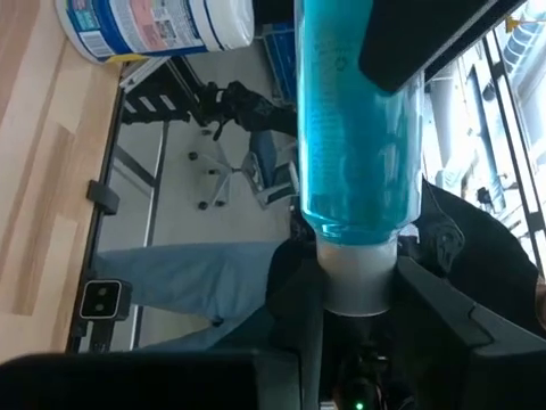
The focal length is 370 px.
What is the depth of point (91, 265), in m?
0.46
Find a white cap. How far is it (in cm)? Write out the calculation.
Pixel: (357, 267)
Opposite edges: (327, 276), (393, 276)
Span in the image = 393 - 327 = 66 px
Physical span ≈ 1.7 cm
Distance = focal length · physical span / span in the image = 370 · 1.7 / 66 = 9.5 cm
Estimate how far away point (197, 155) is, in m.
2.85
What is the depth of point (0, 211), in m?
0.34
